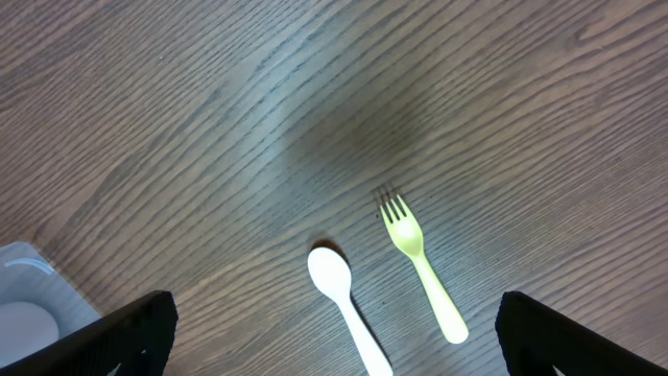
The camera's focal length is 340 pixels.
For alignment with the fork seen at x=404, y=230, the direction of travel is right.
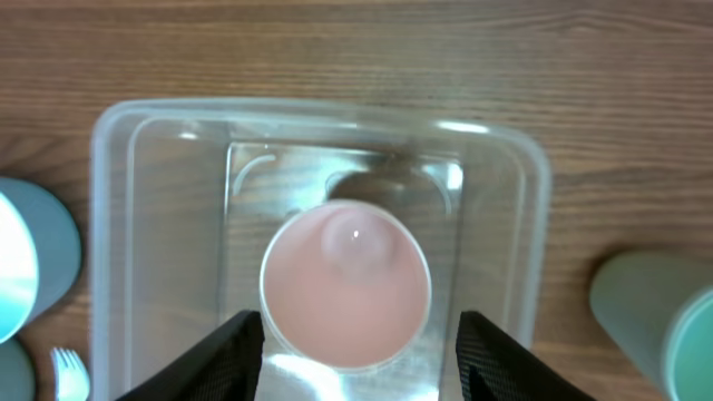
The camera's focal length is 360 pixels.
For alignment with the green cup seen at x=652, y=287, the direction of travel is right.
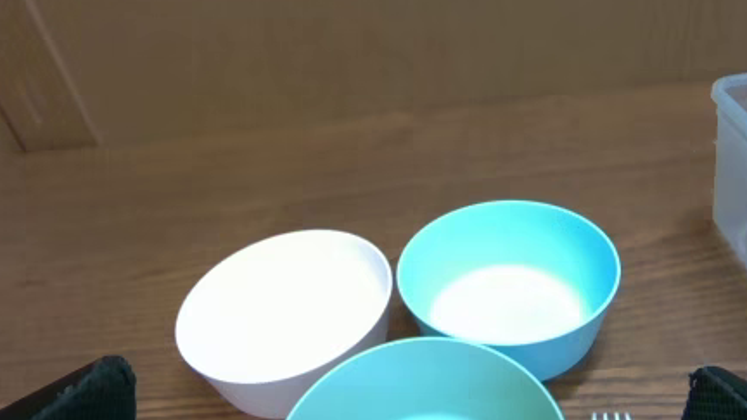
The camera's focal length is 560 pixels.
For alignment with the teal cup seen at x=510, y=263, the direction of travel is right.
